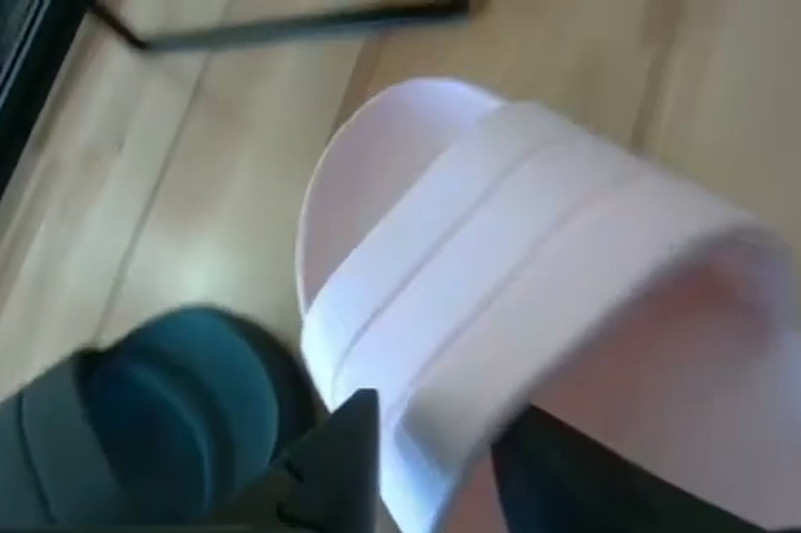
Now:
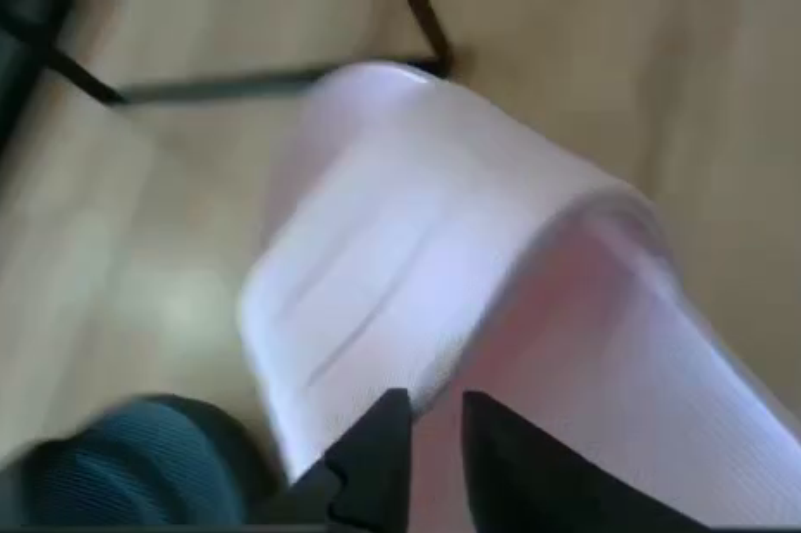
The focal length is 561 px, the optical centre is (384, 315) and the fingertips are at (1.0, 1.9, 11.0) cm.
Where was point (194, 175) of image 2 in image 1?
[225, 118]
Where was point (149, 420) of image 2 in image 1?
[192, 331]
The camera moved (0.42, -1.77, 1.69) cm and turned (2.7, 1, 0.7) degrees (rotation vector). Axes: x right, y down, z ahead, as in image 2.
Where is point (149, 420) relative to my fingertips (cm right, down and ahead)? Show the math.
Same point in image 1: (192, 331)
Lens distortion: small
Without the rotation = (192, 331) rotated by (-2.7, -1, -0.7) degrees = (181, 360)
Parallax in y = 360 - 420 = -60 px
Pixels from centre = 360 - 315 = 45 px
Depth = (focal length · move down - pixels from centre · move ahead) / parallax = (561 · (-1.77) - 45 · 1.69) / (-60) = (-992.97 - 76.05) / (-60) = -1069.02 / (-60) = 17.8 cm
Right of the camera = (x - centre x) · depth / focal length = (149 - 384) · 17.8 / 561 = -7.5 cm
Down from the camera = (y - centre y) · depth / focal length = (420 - 315) · 17.8 / 561 = 3.3 cm
Offset = (right, down, depth) - fingertips = (-7.5, 3.3, 17.8) - (1.0, 1.9, 11.0) = (-8.5, 1.4, 6.8) cm
If I closed now, would that point be between the fingertips? no
